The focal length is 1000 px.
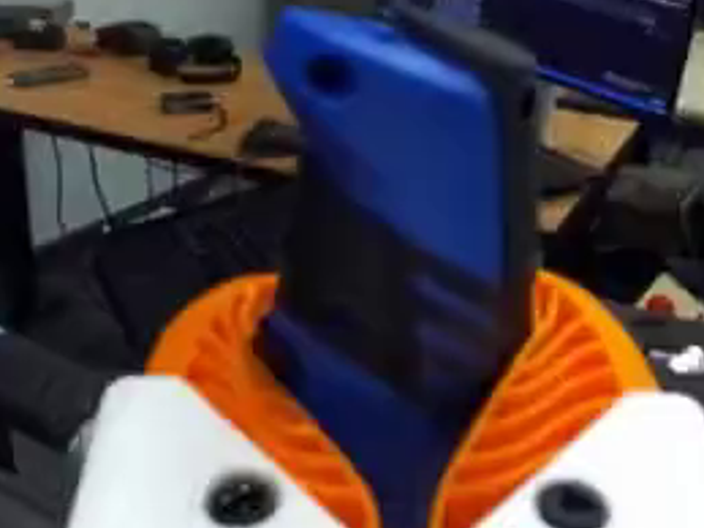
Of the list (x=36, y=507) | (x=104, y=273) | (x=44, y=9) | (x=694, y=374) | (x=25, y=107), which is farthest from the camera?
(x=44, y=9)

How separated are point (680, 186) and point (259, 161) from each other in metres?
1.688

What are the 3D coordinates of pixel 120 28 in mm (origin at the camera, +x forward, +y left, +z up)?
(2240, 522, 534)

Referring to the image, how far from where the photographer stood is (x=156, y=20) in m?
3.127

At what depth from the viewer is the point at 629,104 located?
1464 mm

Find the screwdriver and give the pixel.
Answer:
(403, 235)

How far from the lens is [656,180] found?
9.511 ft

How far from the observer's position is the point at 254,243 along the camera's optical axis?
1.112 meters

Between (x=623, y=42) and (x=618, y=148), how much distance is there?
29.5cm

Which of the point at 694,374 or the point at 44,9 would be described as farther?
the point at 44,9

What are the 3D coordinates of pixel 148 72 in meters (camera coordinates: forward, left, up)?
(2.128, 0.437, 0.413)

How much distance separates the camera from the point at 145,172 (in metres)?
3.340

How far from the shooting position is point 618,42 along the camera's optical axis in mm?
1457

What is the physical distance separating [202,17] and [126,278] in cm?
242.7

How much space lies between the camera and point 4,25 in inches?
92.23

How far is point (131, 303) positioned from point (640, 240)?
209.8 cm

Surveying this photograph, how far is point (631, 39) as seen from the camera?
4.714 ft

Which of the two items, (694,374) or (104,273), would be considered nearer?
(694,374)
